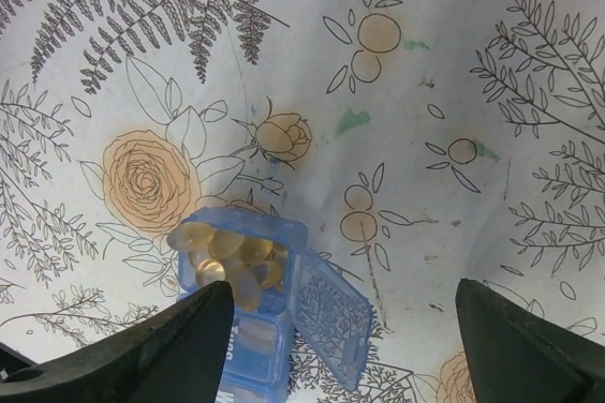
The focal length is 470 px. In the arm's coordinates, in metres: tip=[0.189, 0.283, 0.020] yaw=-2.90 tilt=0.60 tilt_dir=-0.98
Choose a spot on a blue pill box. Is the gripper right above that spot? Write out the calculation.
Blue pill box: pixel (318, 307)
Spot straight below the gripper: (348, 283)
Error right in the picture ≈ -0.009 m
Error up in the picture ≈ -0.006 m
Picture right, in the arm's axes = (cos(yaw), sin(yaw)) = (cos(-2.90), sin(-2.90)) = (-0.971, -0.239)
Picture up, in the arm's axes = (-sin(yaw), cos(yaw)) = (0.239, -0.971)
Move = error right · picture right + error up · picture up = -0.009 · (-0.971, -0.239) + (-0.006) · (0.239, -0.971) = (0.007, 0.008) m
Target = tip + move = (0.189, 0.283) + (0.007, 0.008) = (0.196, 0.291) m
Distance to move = √(0.007² + 0.008²) = 0.011 m
Lined up (within 0.02 m)? 0.011 < 0.02, so yes
